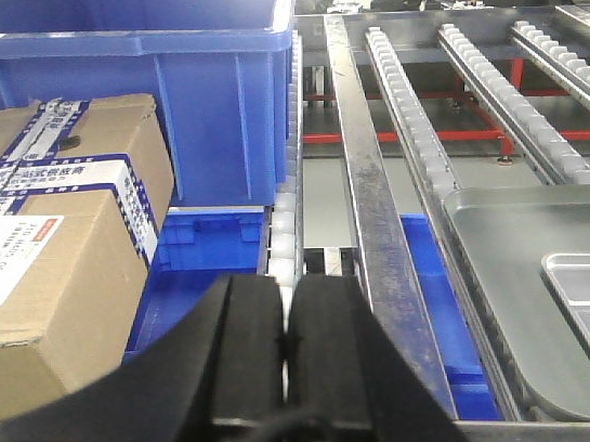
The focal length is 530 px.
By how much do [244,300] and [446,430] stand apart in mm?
48

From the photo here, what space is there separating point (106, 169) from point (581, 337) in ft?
1.092

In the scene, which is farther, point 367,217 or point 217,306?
point 367,217

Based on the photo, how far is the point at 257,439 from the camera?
0.076 m

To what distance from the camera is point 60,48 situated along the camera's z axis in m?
0.385

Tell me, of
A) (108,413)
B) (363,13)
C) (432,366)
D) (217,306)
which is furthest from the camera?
(363,13)

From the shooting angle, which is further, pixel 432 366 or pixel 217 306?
pixel 432 366

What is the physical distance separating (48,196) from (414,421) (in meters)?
0.318

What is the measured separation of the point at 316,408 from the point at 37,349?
22.3 centimetres

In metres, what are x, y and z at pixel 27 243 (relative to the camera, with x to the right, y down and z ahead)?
(-0.154, 0.013, 0.306)

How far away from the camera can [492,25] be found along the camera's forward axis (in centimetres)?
106.6

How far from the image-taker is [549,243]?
453 mm

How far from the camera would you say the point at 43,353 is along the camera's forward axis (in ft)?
0.850

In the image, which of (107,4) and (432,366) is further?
(107,4)

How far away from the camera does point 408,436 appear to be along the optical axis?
6.9 centimetres

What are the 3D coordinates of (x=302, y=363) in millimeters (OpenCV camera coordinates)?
(1, 22, 86)

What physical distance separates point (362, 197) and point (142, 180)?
0.217 metres

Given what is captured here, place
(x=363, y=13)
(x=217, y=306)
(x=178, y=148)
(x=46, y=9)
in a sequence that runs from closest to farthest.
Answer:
(x=217, y=306) → (x=178, y=148) → (x=46, y=9) → (x=363, y=13)

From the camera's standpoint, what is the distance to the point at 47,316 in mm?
261

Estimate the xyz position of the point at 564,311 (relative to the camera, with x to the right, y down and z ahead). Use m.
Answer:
(0.189, 0.063, 0.389)

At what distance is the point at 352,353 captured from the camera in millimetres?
88

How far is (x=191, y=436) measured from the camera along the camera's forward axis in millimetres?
67

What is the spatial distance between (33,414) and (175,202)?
1.435 ft
